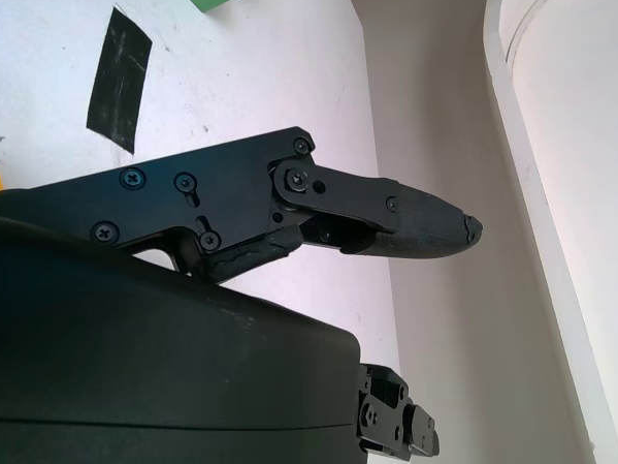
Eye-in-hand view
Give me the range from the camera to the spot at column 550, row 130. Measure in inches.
36.1
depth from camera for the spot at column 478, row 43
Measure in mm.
1052
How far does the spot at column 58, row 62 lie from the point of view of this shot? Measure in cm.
19.6
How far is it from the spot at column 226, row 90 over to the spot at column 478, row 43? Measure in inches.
37.7
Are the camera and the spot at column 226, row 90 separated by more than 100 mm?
yep
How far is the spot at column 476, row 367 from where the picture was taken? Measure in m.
0.767
